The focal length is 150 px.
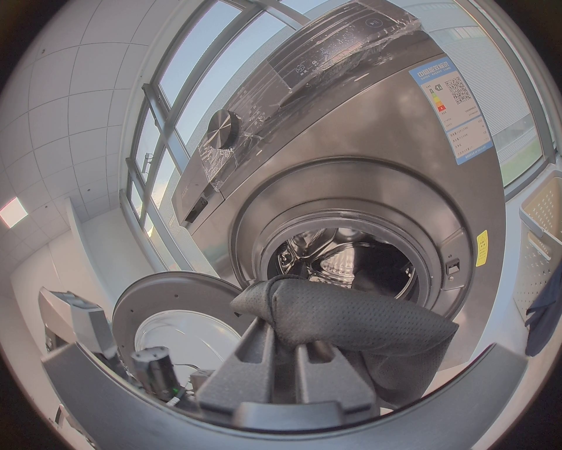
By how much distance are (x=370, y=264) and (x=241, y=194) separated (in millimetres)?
507

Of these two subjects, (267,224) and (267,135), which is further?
(267,224)

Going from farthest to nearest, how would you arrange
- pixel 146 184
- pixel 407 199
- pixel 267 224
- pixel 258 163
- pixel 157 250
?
pixel 157 250 → pixel 146 184 → pixel 267 224 → pixel 258 163 → pixel 407 199

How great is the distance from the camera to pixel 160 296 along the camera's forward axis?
0.841ft

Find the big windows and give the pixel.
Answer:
[175,111]

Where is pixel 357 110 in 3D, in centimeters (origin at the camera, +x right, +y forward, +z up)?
(7.9, 12.4, 11.7)

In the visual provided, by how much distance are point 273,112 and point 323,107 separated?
0.058 m

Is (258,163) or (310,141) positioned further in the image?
(258,163)

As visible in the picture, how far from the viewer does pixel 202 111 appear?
109.0 centimetres

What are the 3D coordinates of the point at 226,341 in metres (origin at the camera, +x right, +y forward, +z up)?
(-0.123, 0.277, -0.262)

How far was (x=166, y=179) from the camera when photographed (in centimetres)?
164.7

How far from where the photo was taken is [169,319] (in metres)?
0.250

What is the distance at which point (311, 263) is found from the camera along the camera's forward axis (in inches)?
24.49

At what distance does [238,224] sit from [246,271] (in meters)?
0.124

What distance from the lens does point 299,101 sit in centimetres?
14.0

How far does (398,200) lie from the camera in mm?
151

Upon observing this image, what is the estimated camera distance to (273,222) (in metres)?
0.247

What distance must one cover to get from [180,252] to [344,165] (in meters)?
2.788
